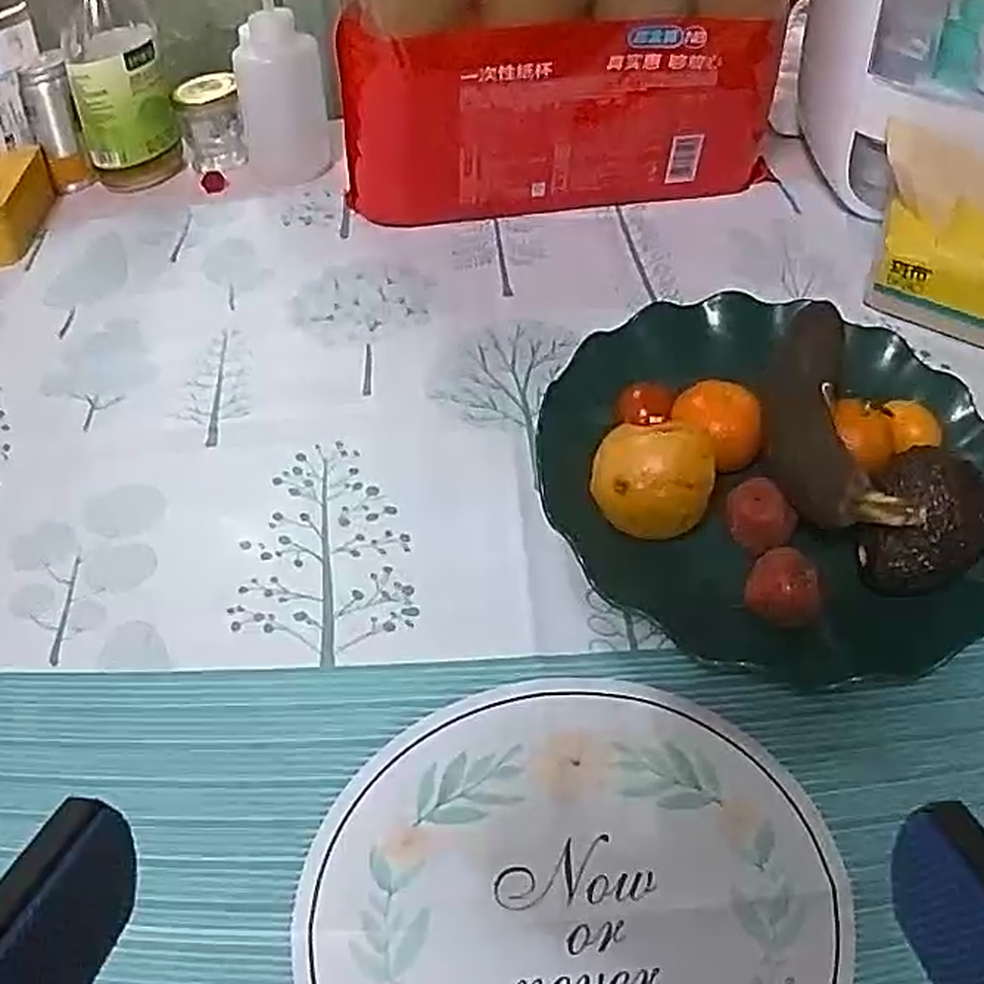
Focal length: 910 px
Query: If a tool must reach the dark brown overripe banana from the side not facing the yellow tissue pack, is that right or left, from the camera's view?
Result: left
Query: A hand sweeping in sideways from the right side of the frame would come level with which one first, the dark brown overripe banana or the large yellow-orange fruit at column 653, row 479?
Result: the dark brown overripe banana
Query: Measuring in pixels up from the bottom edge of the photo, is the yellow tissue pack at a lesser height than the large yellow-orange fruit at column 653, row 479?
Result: no
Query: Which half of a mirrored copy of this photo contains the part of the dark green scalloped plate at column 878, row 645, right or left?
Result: left
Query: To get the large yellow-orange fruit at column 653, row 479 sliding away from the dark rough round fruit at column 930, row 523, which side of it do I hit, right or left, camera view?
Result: right
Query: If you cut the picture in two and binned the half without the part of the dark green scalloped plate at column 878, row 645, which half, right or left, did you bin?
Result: left
